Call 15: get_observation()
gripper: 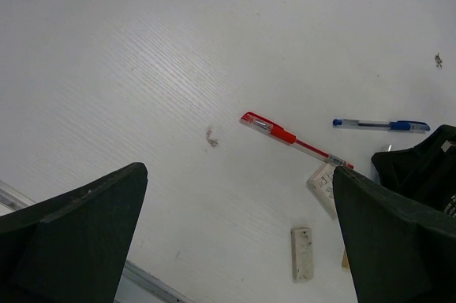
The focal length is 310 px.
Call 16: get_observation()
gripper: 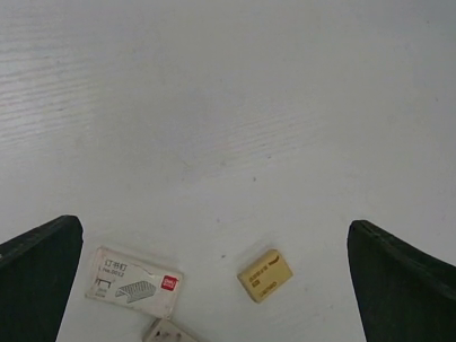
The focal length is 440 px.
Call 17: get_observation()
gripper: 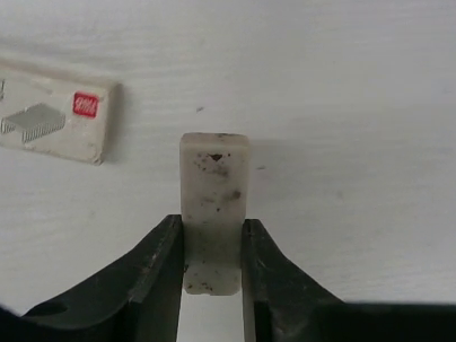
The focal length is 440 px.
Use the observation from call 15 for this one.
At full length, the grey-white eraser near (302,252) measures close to 56 millimetres.
